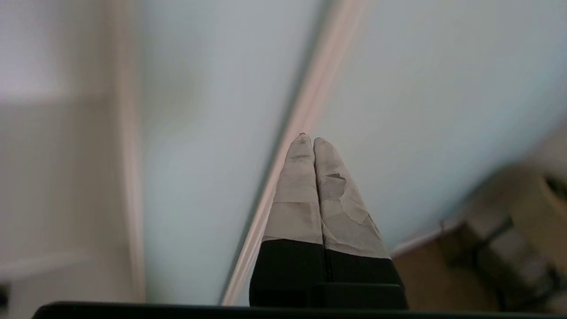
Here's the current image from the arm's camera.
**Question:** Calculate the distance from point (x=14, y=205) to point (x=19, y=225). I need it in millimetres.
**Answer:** ~55 millimetres

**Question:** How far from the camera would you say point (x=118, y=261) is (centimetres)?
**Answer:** Roughly 51.8 centimetres.

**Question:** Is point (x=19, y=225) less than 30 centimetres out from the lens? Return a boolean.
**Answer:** False

